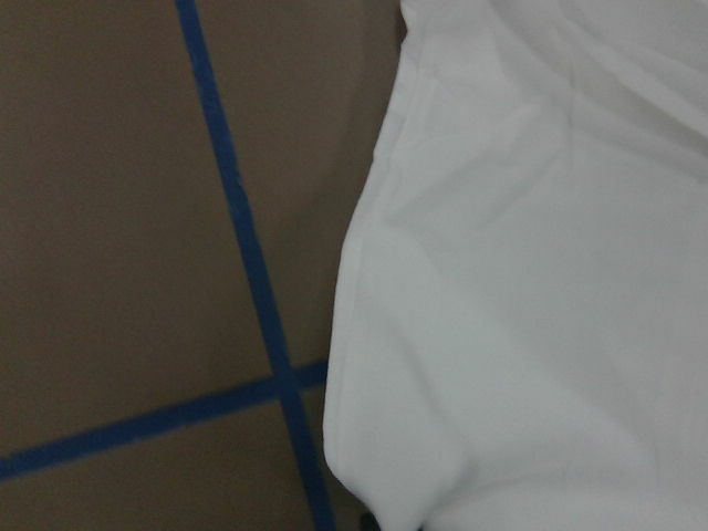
- pixel (642,95) / the white cloth at pixel (520,278) distance: 4.3 inches
- pixel (495,65) to pixel (468,320) dist: 5.0 inches
- Euclidean distance pixel (433,107) to pixel (73,170): 6.9 inches
- Euclidean pixel (506,91)–pixel (188,122): 6.1 inches
- pixel (468,320) depth (from camera): 9.1 inches
- the white cloth at pixel (520,278) camera depth: 9.2 inches
